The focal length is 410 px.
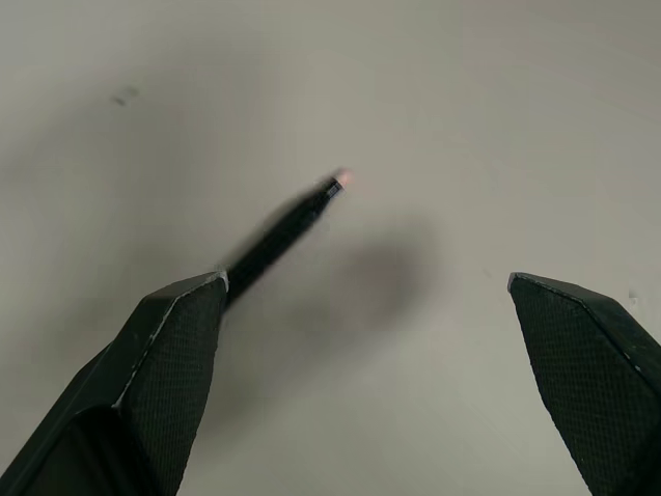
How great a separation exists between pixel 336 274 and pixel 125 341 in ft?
0.299

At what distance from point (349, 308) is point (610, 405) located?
0.090 meters

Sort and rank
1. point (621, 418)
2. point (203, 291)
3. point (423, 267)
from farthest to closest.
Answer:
point (423, 267), point (203, 291), point (621, 418)

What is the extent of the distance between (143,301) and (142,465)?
0.090ft

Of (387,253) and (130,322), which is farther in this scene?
(387,253)

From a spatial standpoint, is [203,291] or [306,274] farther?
[306,274]

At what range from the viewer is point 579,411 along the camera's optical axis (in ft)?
0.241

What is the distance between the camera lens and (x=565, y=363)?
78 millimetres

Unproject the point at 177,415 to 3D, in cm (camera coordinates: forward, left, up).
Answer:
(6.9, 2.6, -2.9)

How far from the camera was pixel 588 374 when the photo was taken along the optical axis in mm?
71

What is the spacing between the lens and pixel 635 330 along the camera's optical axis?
2.64 inches

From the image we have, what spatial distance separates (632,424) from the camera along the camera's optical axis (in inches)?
2.37

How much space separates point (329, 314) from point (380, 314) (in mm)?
18

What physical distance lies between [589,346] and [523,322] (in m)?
0.026

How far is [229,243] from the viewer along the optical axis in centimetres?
15.6

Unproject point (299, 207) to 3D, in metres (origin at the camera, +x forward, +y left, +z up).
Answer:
(0.151, 0.011, 0.015)

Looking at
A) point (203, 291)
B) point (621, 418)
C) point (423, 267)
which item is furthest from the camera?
point (423, 267)

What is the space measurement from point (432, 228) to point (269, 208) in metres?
0.060

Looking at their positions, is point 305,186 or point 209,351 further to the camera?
point 305,186

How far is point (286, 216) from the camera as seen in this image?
0.152m

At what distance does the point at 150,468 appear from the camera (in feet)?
0.205

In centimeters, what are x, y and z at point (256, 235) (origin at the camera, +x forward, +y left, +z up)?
(15.5, 2.8, 0.5)

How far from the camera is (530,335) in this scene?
0.306 feet
